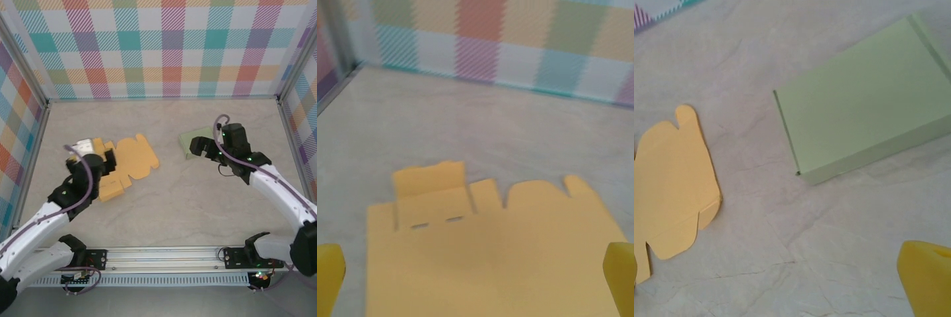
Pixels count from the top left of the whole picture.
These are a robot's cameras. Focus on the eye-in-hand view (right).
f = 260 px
Query: How far left/right, up/down and in/out from the fingertips is the folded pale green box at (872, 102) (cm)? A rough figure will do. Answer in JSON. Positive means right and down and forward.
Result: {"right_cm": 9, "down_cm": -1, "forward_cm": 16}
